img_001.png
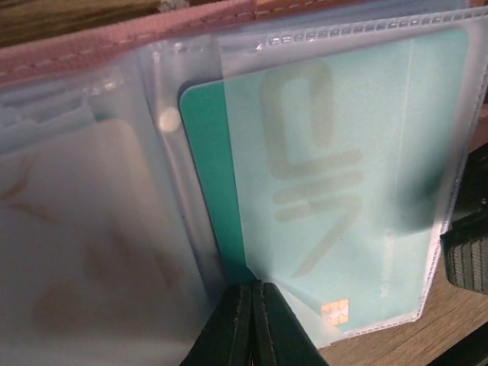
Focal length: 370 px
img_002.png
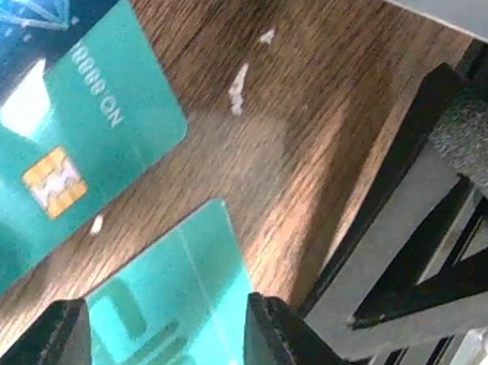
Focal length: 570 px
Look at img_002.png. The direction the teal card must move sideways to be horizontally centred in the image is right.
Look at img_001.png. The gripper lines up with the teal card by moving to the right.
